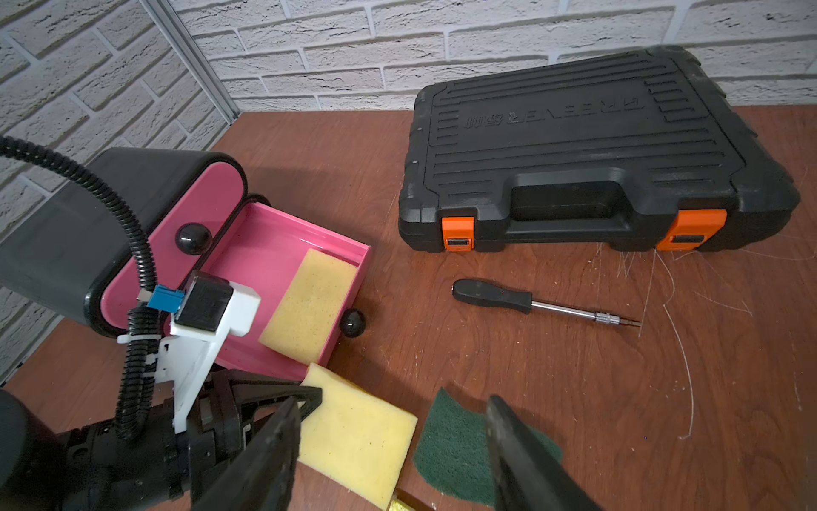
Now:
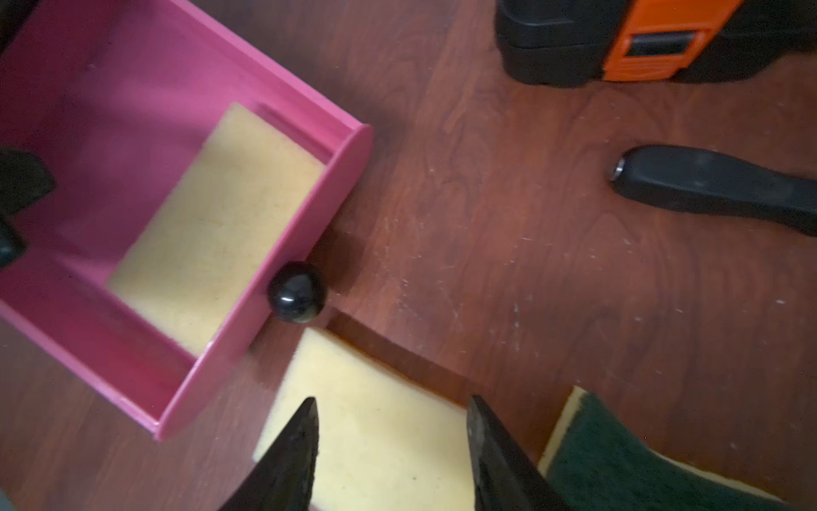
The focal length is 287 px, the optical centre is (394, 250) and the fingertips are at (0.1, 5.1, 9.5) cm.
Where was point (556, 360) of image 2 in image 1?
[433, 379]
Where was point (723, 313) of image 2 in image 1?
[498, 349]
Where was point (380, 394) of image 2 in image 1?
[350, 400]
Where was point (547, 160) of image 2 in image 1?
[429, 285]
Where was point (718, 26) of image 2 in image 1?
[472, 237]
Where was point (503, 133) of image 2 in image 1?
[410, 273]
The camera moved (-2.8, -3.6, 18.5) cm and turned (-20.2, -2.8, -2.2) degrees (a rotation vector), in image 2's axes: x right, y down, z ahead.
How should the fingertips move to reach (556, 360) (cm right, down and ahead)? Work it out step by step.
In image 1: (433, 379)
Lens distortion: small
Without the rotation = (433, 379) rotated by (20.2, 2.8, 2.2) degrees = (441, 272)
Shift in x = 441 − 556 = -115 px
Pixels from centre = 441 − 394 = 47 px
Depth = (focal length × move right − pixels from centre × move ahead) ÷ shift = (287 × (-2.8) − 47 × 18.5) ÷ (-115) = (-803.6 − 869.5) ÷ (-115) = -1673.1 ÷ (-115) = 14.5 cm
Right of the camera ≈ 8.2 cm
Down from the camera ≈ 5.2 cm
Offset = (right, down, depth) − fingertips = (8.2, 5.2, 14.5) − (0.1, 5.1, 9.5) = (8.1, 0.1, 5.0) cm
If I closed now, would that point be between the fingertips? no
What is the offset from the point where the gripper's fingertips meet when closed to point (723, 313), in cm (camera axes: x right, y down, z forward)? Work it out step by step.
In image 1: (498, 349)
Lens distortion: small
Without the rotation = (498, 349) rotated by (20.2, 2.8, 2.2) degrees = (506, 249)
Shift in x = 506 − 723 = -217 px
Pixels from centre = 506 − 394 = 112 px
Depth = (focal length × move right − pixels from centre × move ahead) ÷ shift = (287 × (-2.8) − 112 × 18.5) ÷ (-217) = (-803.6 − 2072) ÷ (-217) = -2875.6 ÷ (-217) = 13.3 cm
Right of the camera ≈ 15.3 cm
Down from the camera ≈ 2.7 cm
Offset = (right, down, depth) − fingertips = (15.3, 2.7, 13.3) − (0.1, 5.1, 9.5) = (15.2, -2.4, 3.8) cm
If I closed now, would that point be between the fingertips? no
